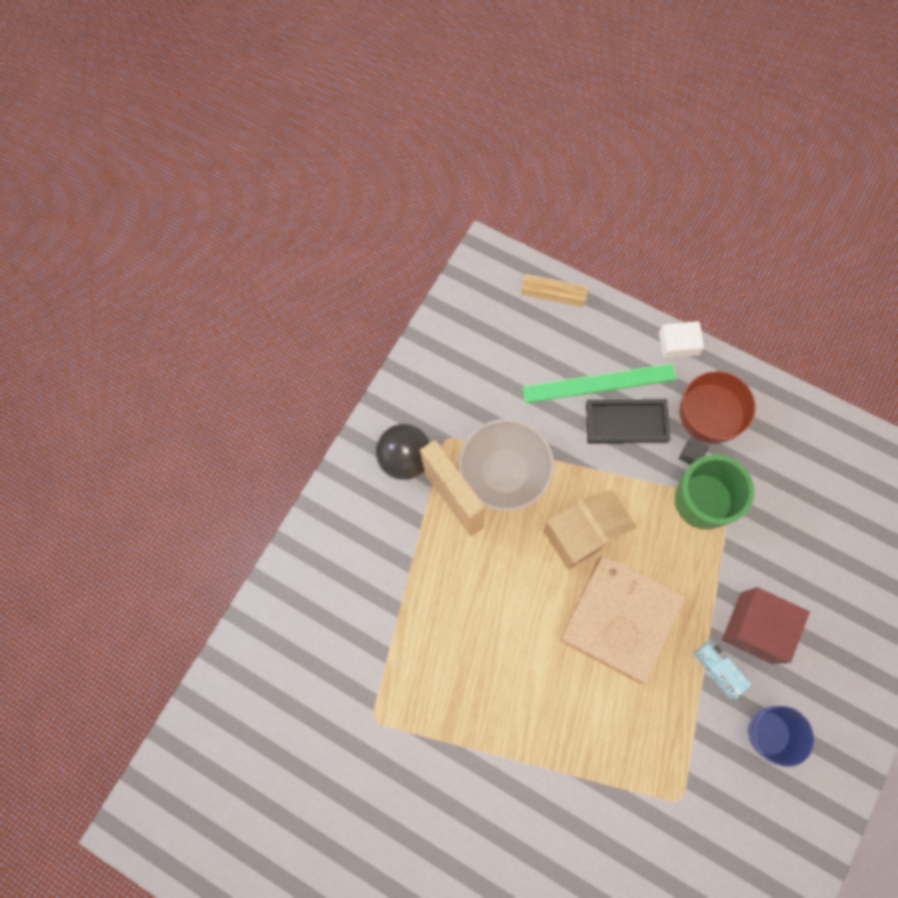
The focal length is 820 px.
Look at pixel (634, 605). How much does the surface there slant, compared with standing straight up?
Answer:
about 90 deg
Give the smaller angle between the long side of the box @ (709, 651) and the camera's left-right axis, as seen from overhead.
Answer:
about 52 deg
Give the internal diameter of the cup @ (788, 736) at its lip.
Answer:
about 1.9 inches
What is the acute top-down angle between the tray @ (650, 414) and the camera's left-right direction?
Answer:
about 0 deg
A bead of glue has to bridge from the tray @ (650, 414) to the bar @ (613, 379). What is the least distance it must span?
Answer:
about 0.4 inches
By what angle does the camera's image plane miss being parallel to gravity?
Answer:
about 74 deg
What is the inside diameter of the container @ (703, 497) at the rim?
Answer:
about 2.2 inches
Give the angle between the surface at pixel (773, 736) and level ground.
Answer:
about 0 deg
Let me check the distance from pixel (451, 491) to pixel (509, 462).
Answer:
about 4.9 inches
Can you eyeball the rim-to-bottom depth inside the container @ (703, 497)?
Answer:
about 1.9 inches
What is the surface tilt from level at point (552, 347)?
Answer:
about 0 deg
